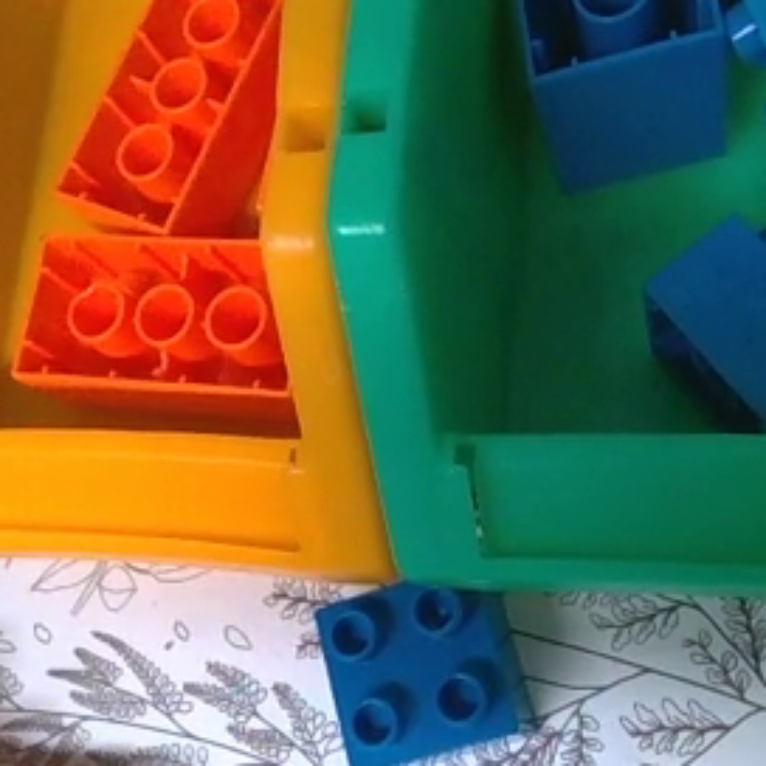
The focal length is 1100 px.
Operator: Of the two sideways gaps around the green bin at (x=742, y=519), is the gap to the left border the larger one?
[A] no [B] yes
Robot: [B] yes
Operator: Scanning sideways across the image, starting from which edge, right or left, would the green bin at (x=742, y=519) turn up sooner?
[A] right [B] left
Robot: [A] right
